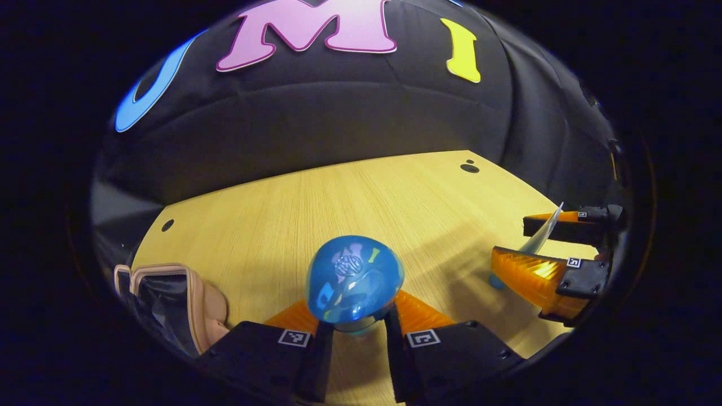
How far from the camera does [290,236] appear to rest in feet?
0.89

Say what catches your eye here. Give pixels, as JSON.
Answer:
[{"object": "pale wooden table", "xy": [350, 192]}, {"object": "round-capped blue glass bottle", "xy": [354, 279]}]

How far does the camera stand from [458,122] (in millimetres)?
445

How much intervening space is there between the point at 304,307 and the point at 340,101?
1.282ft

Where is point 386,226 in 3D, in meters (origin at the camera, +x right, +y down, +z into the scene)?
(0.033, 0.035, 0.285)

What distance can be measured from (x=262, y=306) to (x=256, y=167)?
346mm

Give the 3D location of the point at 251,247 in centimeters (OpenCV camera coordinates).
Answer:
(-18.1, 7.4, 24.5)

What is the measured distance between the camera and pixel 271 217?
30.4cm

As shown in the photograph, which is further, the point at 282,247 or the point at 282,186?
the point at 282,186

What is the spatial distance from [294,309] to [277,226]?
220 millimetres

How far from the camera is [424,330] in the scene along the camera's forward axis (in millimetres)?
73

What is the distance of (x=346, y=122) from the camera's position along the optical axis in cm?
35.9

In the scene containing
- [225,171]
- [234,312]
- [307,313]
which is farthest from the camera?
[225,171]

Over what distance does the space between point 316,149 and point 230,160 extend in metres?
0.21

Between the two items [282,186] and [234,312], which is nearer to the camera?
[234,312]

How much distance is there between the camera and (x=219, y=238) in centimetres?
25.3

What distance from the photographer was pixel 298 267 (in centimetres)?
22.3

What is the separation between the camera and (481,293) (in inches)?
6.67
